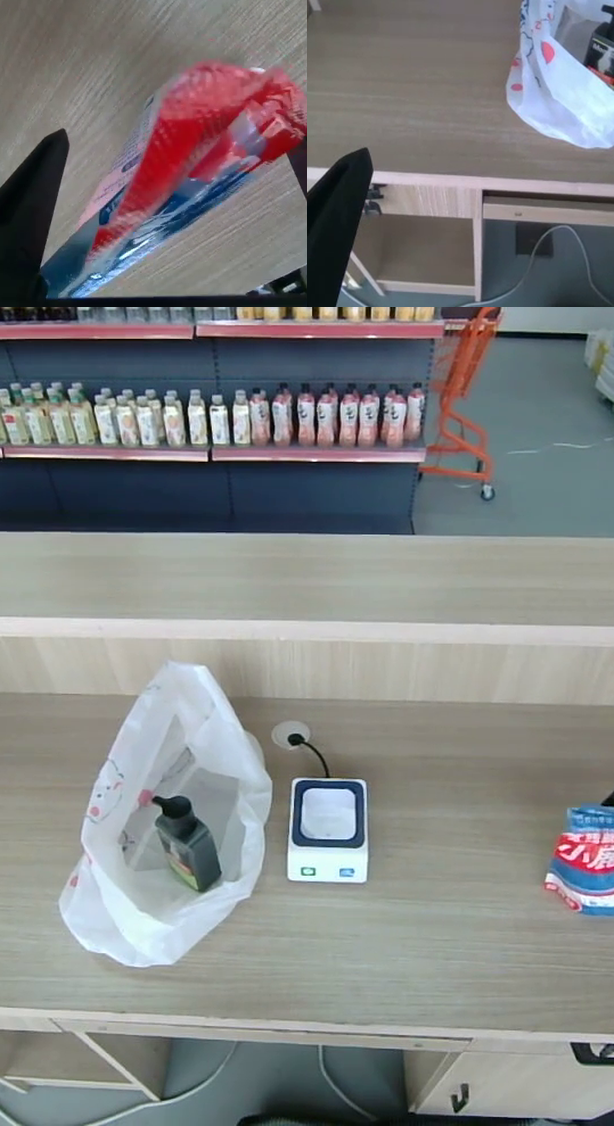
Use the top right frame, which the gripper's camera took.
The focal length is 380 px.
[request] How far apart, point to point, are the surface at <380, 252> and the surface at <480, 233>? (in inches)
[reply] 17.0 inches
[request] Under 10 inches from the camera, the surface at <504, 215>? Reply YES or NO.
[reply] NO
[request] Compute the depth of the surface at <315, 154> in camera coordinates. (in inches)
[reply] 19.8 inches
[request] Camera-to-surface at <480, 233> range? (in inches)
[reply] 26.7 inches
